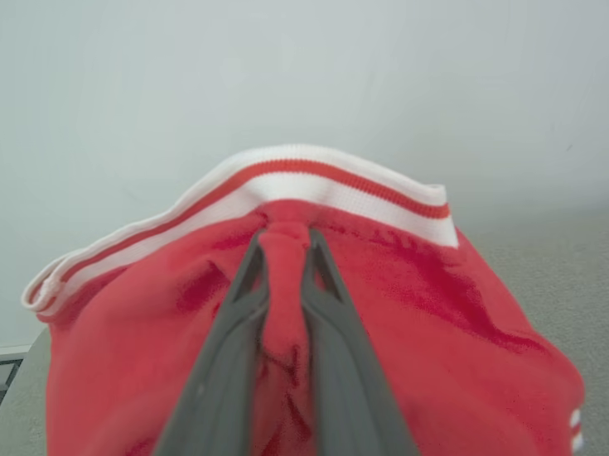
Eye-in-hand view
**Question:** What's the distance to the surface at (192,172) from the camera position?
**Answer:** Around 0.488 meters.

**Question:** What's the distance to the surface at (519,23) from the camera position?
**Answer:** Around 0.404 meters.

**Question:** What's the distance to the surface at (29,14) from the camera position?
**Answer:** Around 0.352 meters.

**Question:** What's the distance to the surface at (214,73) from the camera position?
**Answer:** Around 0.409 meters.

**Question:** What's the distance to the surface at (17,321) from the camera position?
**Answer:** Around 0.650 meters.

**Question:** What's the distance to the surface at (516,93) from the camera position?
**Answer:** Around 0.456 meters.

